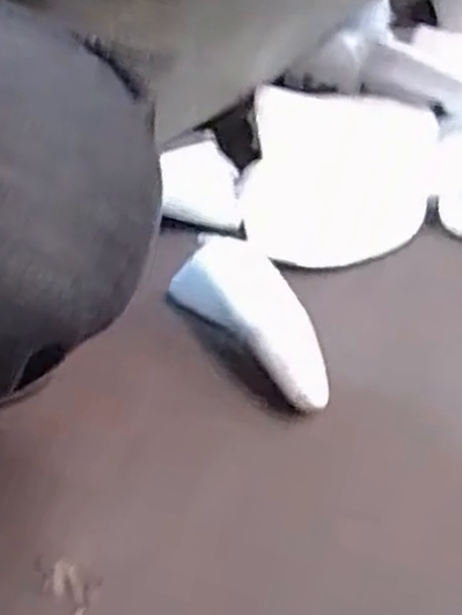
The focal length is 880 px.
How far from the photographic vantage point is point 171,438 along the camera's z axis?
0.669 metres

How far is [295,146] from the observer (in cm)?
76.7

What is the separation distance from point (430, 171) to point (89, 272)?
557 mm

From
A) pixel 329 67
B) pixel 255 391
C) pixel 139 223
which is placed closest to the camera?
pixel 139 223

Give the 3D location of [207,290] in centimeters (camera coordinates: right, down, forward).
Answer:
(-1.8, -1.3, 66.8)

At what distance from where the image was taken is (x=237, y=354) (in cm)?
70.5

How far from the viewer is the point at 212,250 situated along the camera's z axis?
2.217ft

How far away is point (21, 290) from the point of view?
24.7cm

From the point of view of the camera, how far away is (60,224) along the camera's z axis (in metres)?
0.255

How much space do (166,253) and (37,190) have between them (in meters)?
0.473

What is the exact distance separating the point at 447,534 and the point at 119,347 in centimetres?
28.1

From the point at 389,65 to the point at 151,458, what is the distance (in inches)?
15.33

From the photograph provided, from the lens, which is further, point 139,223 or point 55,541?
point 55,541

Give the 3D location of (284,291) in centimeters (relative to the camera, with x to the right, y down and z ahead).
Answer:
(4.2, -1.2, 70.7)

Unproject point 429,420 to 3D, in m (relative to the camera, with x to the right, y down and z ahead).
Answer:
(0.155, 0.089, 0.710)

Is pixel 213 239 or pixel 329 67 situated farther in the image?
pixel 329 67

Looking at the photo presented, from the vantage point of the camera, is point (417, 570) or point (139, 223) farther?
point (417, 570)

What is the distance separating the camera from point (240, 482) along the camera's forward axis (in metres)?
0.663

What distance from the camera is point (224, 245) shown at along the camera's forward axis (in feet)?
2.245

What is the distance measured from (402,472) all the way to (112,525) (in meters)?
0.222

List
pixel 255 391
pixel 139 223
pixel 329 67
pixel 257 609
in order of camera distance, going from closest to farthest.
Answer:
pixel 139 223
pixel 257 609
pixel 255 391
pixel 329 67

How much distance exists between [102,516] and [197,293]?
18.1 centimetres

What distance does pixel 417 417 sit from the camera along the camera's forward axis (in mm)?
712
